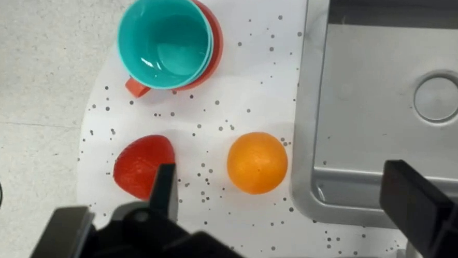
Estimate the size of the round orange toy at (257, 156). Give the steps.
Actual size: about 4.1 cm
Edge pixels: (257, 132), (257, 193)
Apparent size = 193 - 132 = 61 px
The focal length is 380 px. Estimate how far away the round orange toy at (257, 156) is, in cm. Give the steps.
Depth = focal length * actual size / apparent size = 380 * 4.1 / 61 = 25.5 cm
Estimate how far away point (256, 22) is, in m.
0.27
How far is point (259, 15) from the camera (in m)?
0.27
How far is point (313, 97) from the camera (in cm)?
26.9
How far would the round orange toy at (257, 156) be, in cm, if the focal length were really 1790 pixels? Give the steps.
Depth = focal length * actual size / apparent size = 1790 * 4.1 / 61 = 120.3 cm
